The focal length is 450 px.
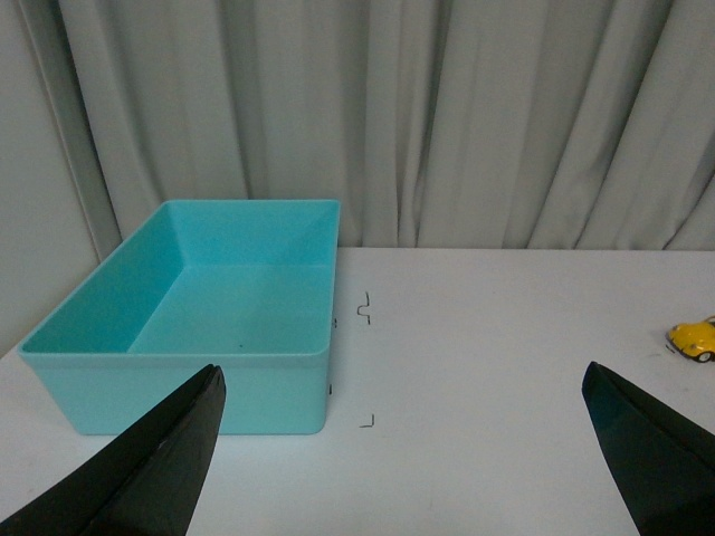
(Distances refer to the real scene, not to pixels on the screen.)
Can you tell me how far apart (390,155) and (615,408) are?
20.40 inches

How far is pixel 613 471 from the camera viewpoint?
9.1 centimetres

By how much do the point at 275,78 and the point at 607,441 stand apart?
542 millimetres

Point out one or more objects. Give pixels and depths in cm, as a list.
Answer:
- car [695, 338]: 47.0 cm

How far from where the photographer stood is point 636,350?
1.638ft

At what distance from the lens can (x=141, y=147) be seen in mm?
571

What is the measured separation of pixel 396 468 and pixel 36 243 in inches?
18.80

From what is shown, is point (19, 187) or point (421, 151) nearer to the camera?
point (19, 187)

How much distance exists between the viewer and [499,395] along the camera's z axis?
437 millimetres

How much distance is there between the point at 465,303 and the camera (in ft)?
1.87

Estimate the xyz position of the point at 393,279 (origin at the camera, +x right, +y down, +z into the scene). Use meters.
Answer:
(0.051, 0.007, 0.618)

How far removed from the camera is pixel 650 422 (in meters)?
0.08

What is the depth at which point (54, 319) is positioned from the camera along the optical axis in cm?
38.3

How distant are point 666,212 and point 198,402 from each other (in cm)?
70.9

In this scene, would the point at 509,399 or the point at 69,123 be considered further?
the point at 69,123

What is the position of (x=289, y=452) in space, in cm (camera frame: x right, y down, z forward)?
(-5.7, 15.1, 37.8)

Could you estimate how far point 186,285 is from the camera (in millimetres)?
586

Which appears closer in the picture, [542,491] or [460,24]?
[542,491]
